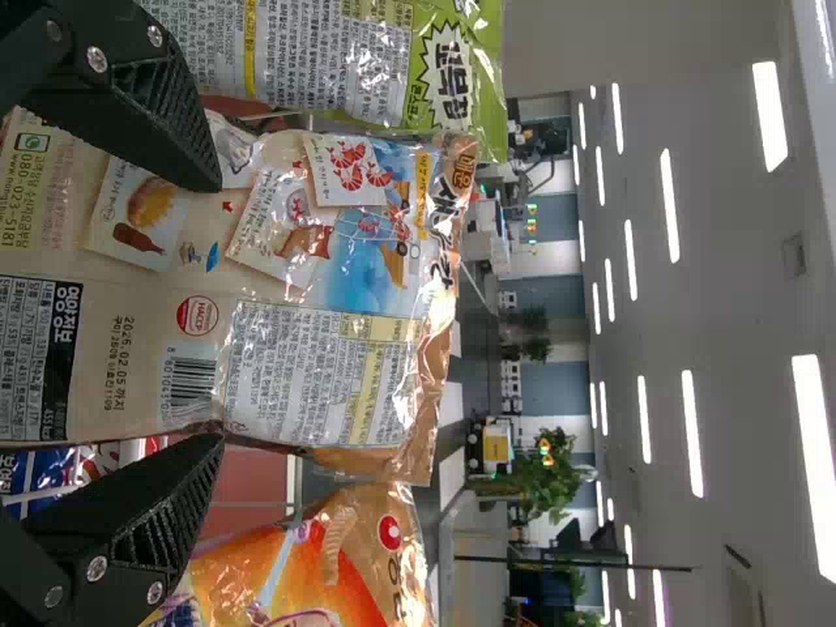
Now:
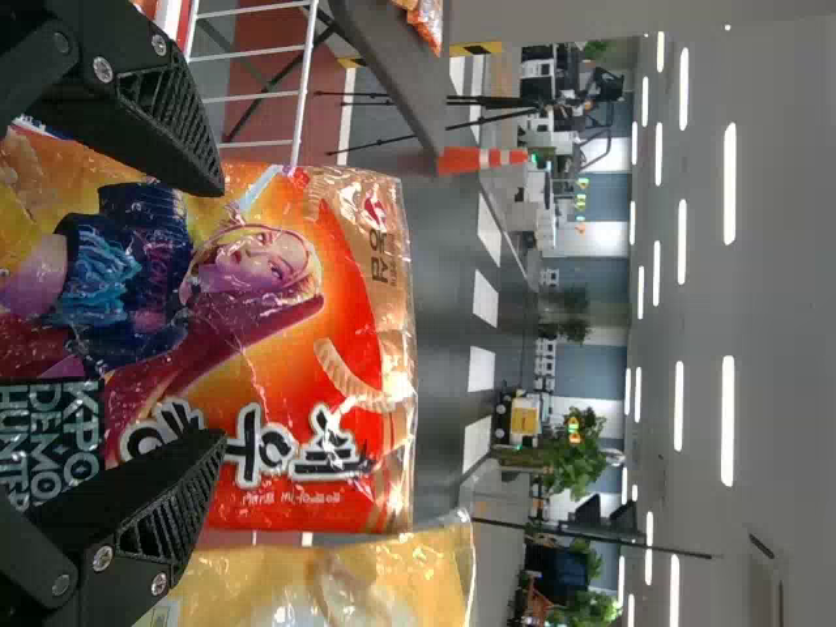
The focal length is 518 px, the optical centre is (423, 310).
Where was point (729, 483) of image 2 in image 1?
[700, 495]
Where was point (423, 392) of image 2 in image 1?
hidden
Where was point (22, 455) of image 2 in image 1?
out of view
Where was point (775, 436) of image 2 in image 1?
[738, 446]
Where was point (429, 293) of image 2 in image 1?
hidden
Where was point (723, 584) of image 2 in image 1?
[704, 594]
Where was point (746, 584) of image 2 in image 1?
[726, 593]
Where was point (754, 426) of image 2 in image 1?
[717, 437]
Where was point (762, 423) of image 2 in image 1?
[724, 434]
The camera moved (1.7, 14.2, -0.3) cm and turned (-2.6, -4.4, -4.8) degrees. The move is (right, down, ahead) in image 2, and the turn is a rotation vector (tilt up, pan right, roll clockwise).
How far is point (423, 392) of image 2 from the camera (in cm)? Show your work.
Same point in image 1: hidden, so can't triangulate
Depth by eye ~ 407.3 cm
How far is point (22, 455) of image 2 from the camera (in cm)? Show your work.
Same point in image 1: out of view, so can't triangulate
Depth by eye ~ 16.6 cm
